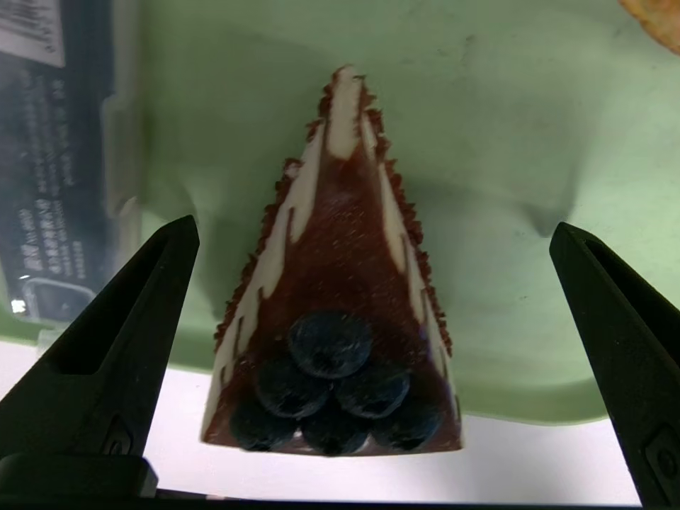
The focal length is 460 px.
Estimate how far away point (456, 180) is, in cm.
11.8
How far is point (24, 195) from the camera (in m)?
0.10
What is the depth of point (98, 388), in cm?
6.9
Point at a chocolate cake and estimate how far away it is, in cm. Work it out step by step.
Pixel: (331, 384)
Edge pixels: (332, 81), (332, 455)
Apparent size = 455 - 81 = 374 px
Actual size ≈ 7.9 cm
Distance from the camera = focal length · actual size / apparent size = 460 · 7.9 / 374 = 9.7 cm
